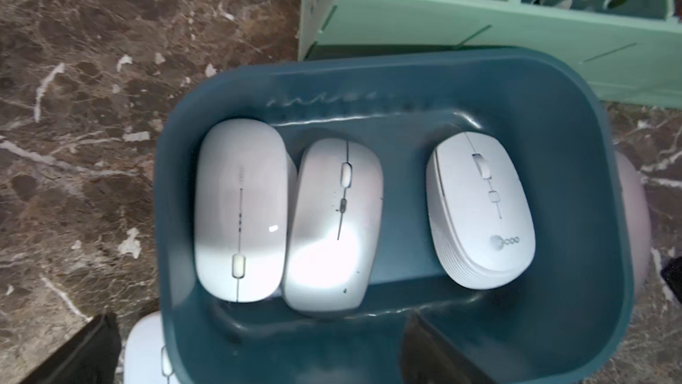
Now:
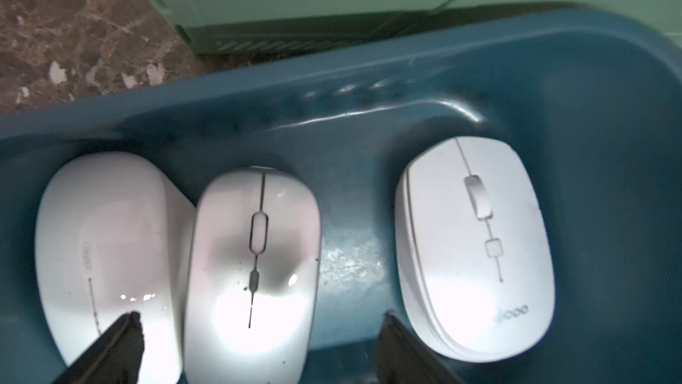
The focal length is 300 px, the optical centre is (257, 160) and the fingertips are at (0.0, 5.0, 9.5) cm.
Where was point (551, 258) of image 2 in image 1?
[530, 210]
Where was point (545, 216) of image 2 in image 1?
[523, 185]
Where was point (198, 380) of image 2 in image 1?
[293, 285]
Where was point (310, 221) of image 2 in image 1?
[377, 173]
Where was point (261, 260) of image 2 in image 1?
[348, 192]
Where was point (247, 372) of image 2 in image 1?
[331, 278]
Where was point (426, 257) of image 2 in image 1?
[451, 201]
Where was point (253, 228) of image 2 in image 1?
[343, 171]
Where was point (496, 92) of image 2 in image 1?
[486, 108]
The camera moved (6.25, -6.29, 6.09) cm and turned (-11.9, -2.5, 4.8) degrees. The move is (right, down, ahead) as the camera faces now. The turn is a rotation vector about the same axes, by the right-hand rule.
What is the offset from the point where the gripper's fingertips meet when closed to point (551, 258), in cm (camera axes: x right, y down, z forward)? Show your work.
Same point in image 1: (530, 210)
Lens distortion: small
Corrected for the turn = (530, 210) rotated by (11.9, 2.5, -4.8) degrees = (554, 124)
Parallax in y = 124 - 258 = -134 px
Pixels from centre = 124 - 160 = -36 px
Depth = (focal length * move down - pixels from centre * move ahead) / parallax = (300 * (-6.29) - (-36) * 6.09) / (-134) = (-1887 - (-219.24)) / (-134) = -1667.76 / (-134) = 12.4 cm
Right of the camera: about 12.2 cm
Down from the camera: about 3.8 cm
Offset = (right, down, depth) - fingertips = (12.2, 3.8, 12.4) - (0.0, 5.0, 9.5) = (12.2, -1.2, 2.9) cm
Would closing now pinch that exact spot? no
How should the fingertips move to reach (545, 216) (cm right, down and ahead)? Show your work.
Same point in image 1: (523, 185)
Lens distortion: small
Corrected for the turn = (523, 185) rotated by (11.9, 2.5, -4.8) degrees = (549, 98)
Parallax in y = 98 - 216 = -118 px
Pixels from centre = 98 - 160 = -62 px
Depth = (focal length * move down - pixels from centre * move ahead) / parallax = (300 * (-6.29) - (-62) * 6.09) / (-118) = (-1887 - (-377.58)) / (-118) = -1509.42 / (-118) = 12.8 cm
Right of the camera = (x - centre x) * depth / focal length = (545 - 257) * 12.8 / 300 = 12.3 cm
Down from the camera = (y - centre y) * depth / focal length = (216 - 160) * 12.8 / 300 = 2.4 cm
Offset = (right, down, depth) - fingertips = (12.3, 2.4, 12.8) - (0.0, 5.0, 9.5) = (12.3, -2.6, 3.3) cm
Would closing now pinch that exact spot? no
